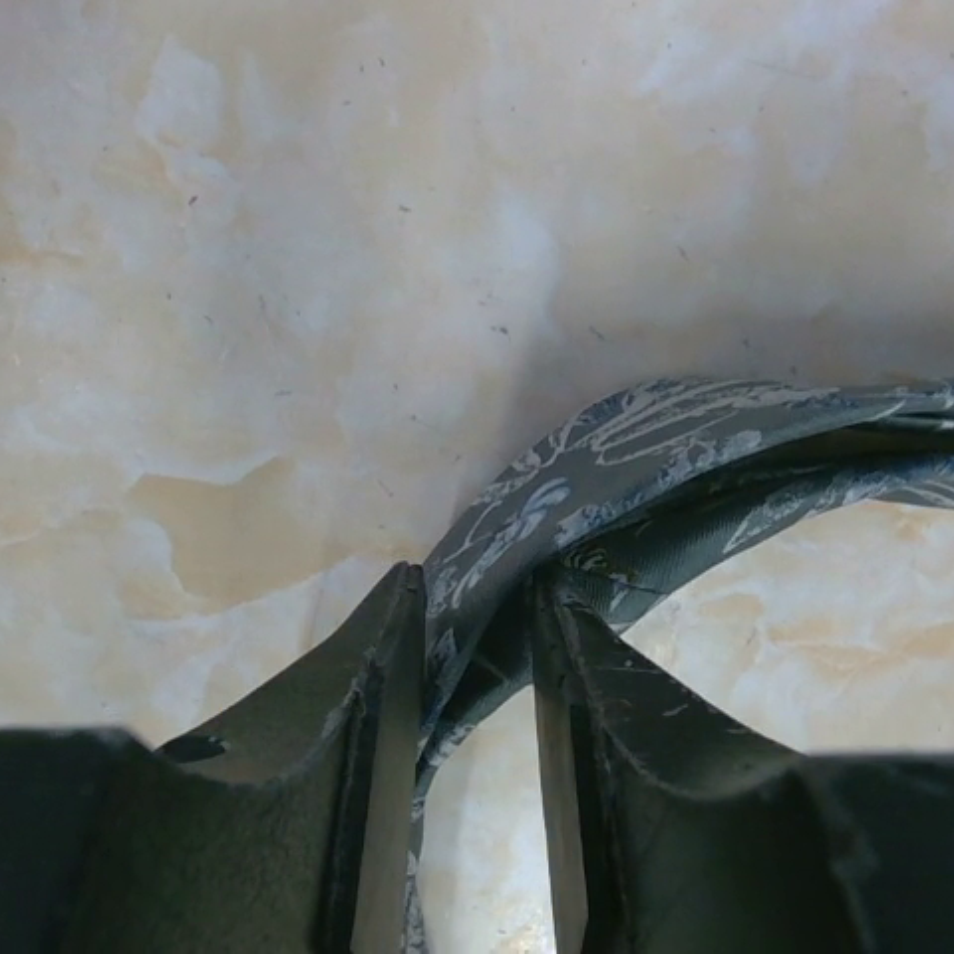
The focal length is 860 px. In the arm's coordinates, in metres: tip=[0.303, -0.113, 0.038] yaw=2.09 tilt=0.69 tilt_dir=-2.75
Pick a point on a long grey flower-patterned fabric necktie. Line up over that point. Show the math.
Long grey flower-patterned fabric necktie: pixel (686, 468)
Where the gripper would land: (475, 588)
Offset right in the picture ≈ 0.035 m
Offset up in the picture ≈ 0.021 m
Picture right, in the arm's axes = (cos(yaw), sin(yaw)) = (cos(2.09), sin(2.09)) = (-0.496, 0.868)
Picture up, in the arm's axes = (-sin(yaw), cos(yaw)) = (-0.868, -0.496)
Move = offset right * picture right + offset up * picture up = 0.035 * (-0.496, 0.868) + 0.021 * (-0.868, -0.496) = (-0.036, 0.020) m
New position = tip + move = (0.303, -0.113) + (-0.036, 0.020) = (0.267, -0.093) m
Distance to move = sqrt((-0.036)^2 + 0.020^2) = 0.041 m
Lined up before the move (within 0.02 m)? 0.041 >= 0.02, so no
